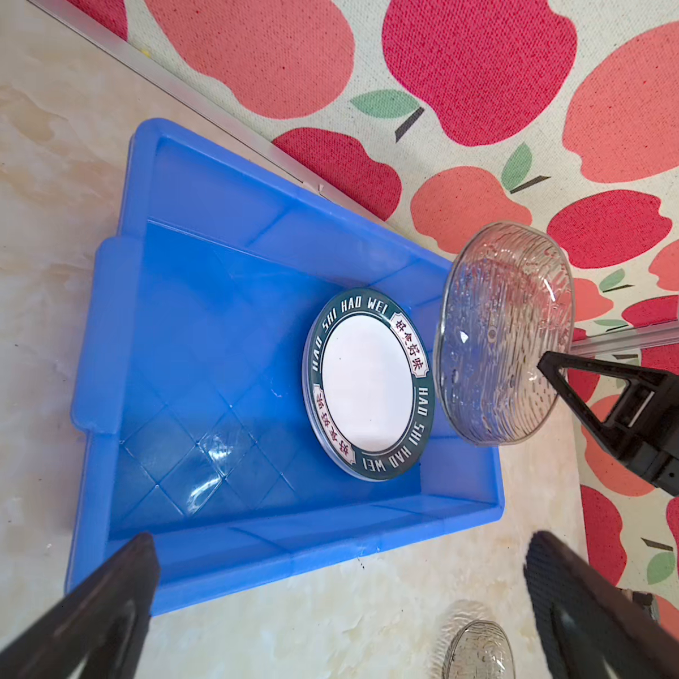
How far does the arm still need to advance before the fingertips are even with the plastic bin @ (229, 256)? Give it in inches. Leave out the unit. 11
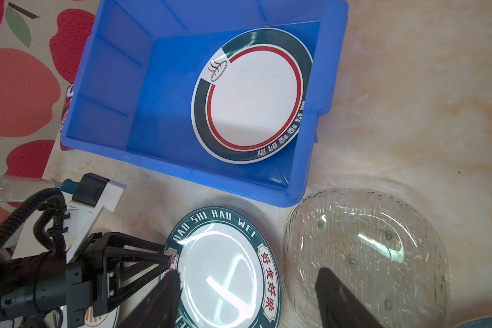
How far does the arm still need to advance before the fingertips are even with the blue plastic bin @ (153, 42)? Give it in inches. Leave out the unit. 15
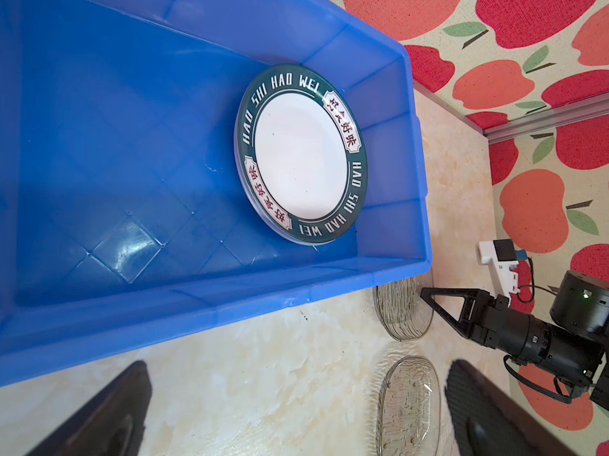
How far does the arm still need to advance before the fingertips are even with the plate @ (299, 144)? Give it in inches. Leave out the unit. 10
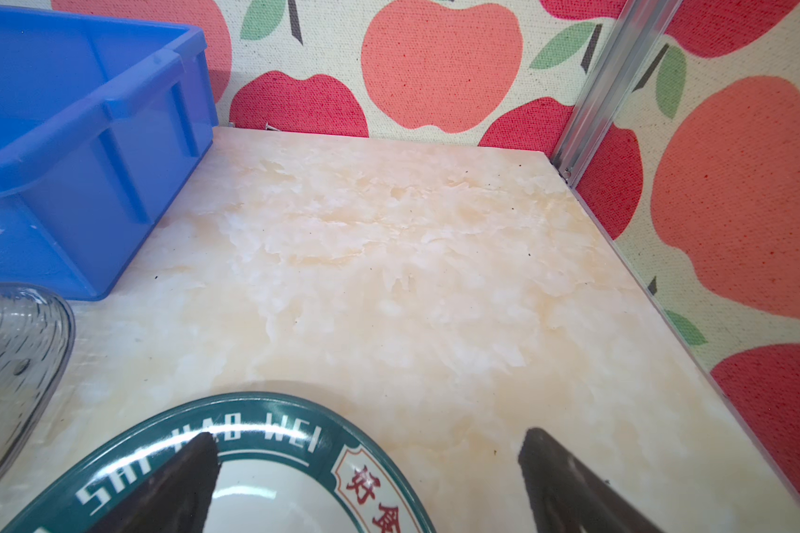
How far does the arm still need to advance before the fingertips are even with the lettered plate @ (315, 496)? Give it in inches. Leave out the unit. 1
